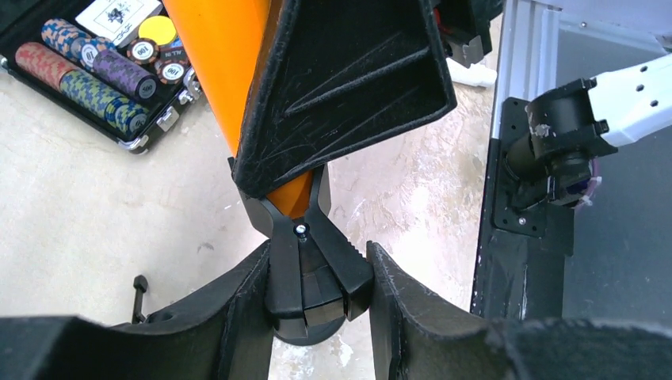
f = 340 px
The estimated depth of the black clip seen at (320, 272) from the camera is 0.118 m.
